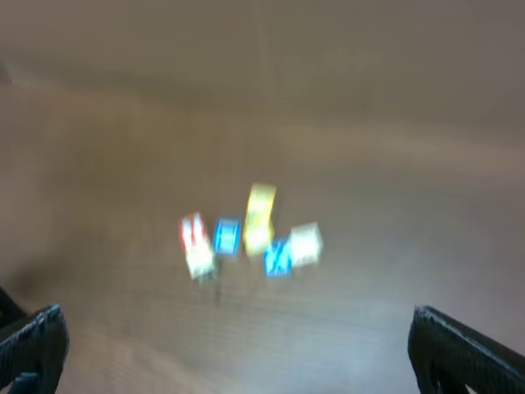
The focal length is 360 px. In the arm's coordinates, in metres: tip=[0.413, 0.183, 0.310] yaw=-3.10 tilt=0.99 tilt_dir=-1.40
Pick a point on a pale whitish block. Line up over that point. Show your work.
Pale whitish block: pixel (306, 239)
Going straight down, the gripper lands at: (295, 391)
Offset right in the image ≈ 0.026 m
Offset up in the image ≈ 0.154 m
Image right, in the arm's axes = (cos(yaw), sin(yaw)) = (cos(-3.10), sin(-3.10)) = (-0.999, -0.042)
Image up, in the arm's axes = (-sin(yaw), cos(yaw)) = (0.042, -0.999)
Move = offset right × image right + offset up × image up = 0.026 × (-0.999, -0.042) + 0.154 × (0.042, -0.999) = (-0.020, -0.155) m
New position = tip + move = (0.413, 0.183) + (-0.020, -0.155) = (0.393, 0.028) m
Length of the move = √((-0.020)² + (-0.155)²) = 0.156 m
Lined up already (within 0.02 m)? 0.156 ≥ 0.02, so no
